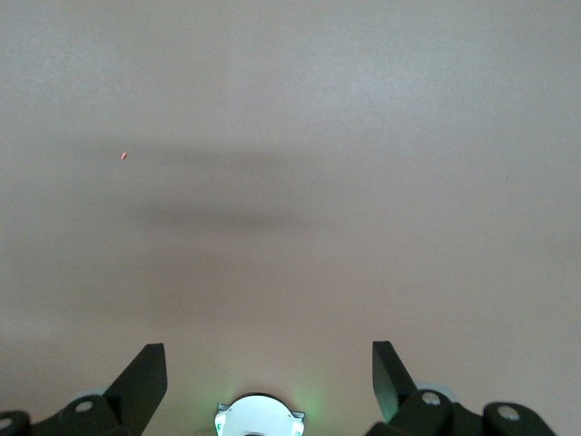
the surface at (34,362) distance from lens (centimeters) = 75
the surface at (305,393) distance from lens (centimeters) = 74
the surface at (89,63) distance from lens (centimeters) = 57
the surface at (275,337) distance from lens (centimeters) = 70
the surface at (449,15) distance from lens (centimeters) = 52
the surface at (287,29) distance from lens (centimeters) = 54
